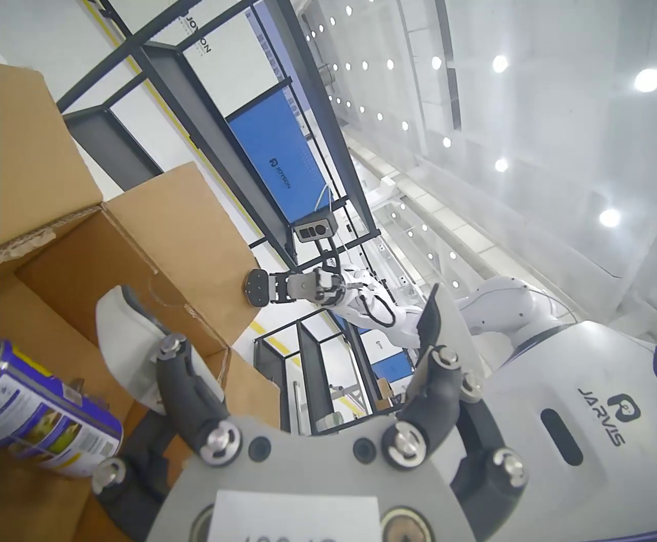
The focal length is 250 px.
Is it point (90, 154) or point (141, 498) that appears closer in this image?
point (141, 498)

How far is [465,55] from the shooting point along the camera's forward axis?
373.9 centimetres

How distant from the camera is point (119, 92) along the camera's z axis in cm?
75.6

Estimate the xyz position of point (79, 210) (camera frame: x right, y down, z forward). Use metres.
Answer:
(-0.220, -0.054, 0.195)

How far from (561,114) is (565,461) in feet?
15.606

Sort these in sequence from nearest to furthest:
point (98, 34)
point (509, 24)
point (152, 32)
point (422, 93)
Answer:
point (152, 32), point (98, 34), point (509, 24), point (422, 93)

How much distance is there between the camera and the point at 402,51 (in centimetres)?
446.5

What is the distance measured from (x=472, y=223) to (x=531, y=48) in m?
3.228

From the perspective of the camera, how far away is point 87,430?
0.193m

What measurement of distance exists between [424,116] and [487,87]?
1.421 metres

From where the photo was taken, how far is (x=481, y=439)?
0.235 feet

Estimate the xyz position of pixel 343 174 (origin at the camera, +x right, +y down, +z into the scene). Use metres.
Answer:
(0.054, -0.338, 0.869)

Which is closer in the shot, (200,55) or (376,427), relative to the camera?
(376,427)

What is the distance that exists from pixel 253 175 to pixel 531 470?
3.760 ft

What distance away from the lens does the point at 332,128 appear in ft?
2.288

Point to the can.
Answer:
(46, 406)

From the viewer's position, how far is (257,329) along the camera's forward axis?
2.001 metres

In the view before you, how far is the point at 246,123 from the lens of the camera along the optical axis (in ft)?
7.751
